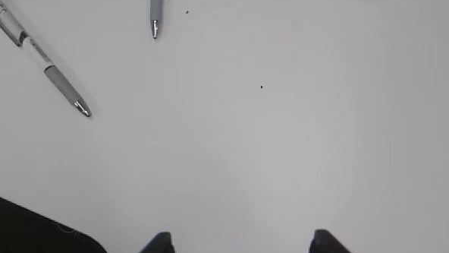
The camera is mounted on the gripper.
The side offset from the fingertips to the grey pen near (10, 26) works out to 0.21 m left.
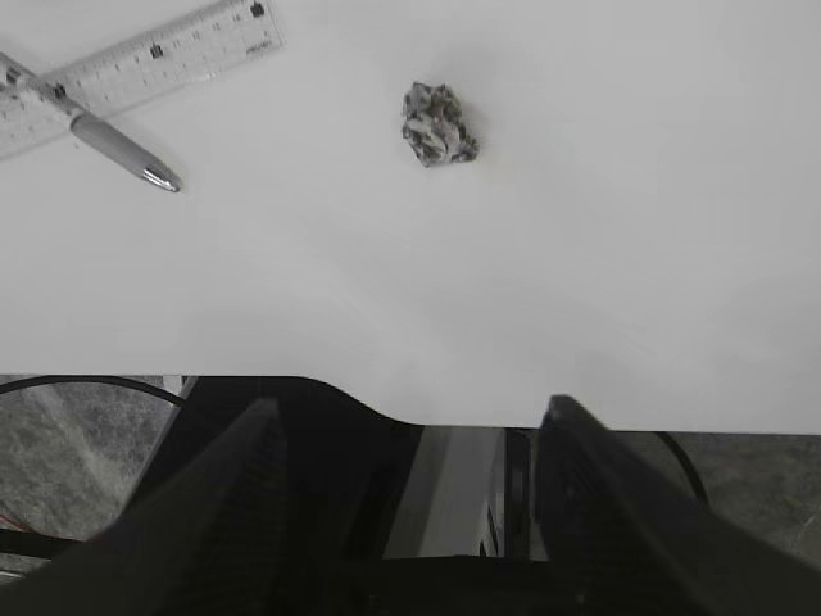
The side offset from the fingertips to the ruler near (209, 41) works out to 0.08 m left.
